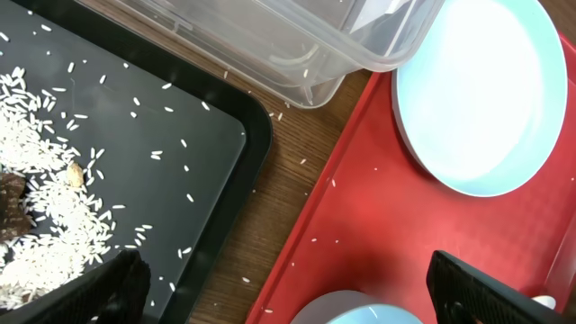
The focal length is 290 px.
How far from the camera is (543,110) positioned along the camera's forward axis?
274 millimetres

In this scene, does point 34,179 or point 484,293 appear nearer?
point 484,293

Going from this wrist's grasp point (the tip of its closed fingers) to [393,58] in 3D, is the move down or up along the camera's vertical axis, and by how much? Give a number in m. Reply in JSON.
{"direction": "up", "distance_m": 0.078}

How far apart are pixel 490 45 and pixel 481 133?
0.08m

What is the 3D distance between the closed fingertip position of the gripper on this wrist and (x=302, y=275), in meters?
0.14

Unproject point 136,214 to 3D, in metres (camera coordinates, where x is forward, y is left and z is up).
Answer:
(0.195, 0.102, -0.035)

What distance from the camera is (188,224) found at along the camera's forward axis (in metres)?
0.20

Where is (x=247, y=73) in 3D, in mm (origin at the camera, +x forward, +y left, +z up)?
(208, 29, 64)

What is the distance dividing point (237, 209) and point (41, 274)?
130 mm

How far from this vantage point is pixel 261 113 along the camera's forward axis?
0.18m

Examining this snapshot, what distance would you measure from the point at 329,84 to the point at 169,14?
0.399 ft

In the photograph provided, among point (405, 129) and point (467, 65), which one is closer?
point (405, 129)

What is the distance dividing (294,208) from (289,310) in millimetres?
81

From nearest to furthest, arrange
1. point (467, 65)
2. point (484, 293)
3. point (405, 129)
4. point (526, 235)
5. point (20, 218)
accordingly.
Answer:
point (484, 293), point (20, 218), point (405, 129), point (467, 65), point (526, 235)

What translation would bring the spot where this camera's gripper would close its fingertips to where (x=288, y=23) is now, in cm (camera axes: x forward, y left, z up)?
(2.1, -0.1, 8.9)

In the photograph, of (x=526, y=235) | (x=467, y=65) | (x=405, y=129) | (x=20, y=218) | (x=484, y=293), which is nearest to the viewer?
(x=484, y=293)

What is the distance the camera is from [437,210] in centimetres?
26.2

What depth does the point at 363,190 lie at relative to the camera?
240mm

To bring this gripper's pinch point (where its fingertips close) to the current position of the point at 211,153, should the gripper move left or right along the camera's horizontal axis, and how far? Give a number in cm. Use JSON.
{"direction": "left", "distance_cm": 5.3}

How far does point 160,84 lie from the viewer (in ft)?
0.64

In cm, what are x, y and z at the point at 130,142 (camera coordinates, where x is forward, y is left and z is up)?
(19.2, 10.4, 1.4)

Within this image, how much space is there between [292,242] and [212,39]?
0.16 metres

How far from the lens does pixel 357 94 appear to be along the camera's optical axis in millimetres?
237

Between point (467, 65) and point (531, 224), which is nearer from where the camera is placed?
point (467, 65)

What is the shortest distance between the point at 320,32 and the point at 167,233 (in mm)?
163

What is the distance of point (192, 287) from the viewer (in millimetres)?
192

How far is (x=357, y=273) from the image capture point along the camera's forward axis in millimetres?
242
